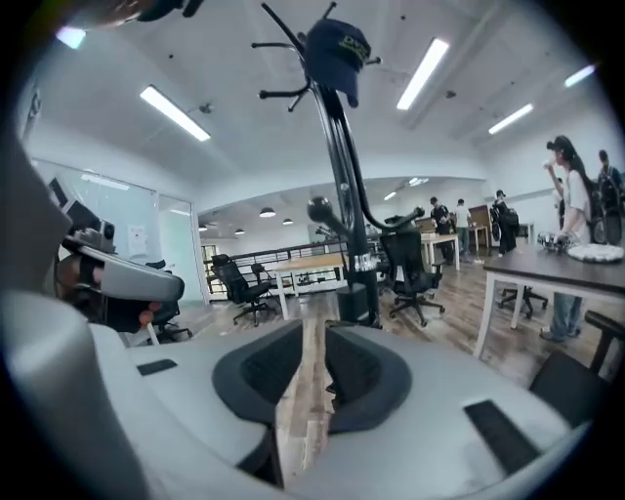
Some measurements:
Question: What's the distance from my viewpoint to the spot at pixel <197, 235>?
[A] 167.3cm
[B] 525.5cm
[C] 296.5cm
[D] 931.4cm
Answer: C

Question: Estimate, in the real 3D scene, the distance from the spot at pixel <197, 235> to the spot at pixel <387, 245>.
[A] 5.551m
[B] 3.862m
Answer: B

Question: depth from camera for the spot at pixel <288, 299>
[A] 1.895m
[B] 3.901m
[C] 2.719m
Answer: C

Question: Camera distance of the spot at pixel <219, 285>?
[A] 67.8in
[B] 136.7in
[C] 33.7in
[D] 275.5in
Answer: B

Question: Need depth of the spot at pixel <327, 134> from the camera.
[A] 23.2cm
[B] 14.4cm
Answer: A

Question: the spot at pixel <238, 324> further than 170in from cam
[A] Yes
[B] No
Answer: B

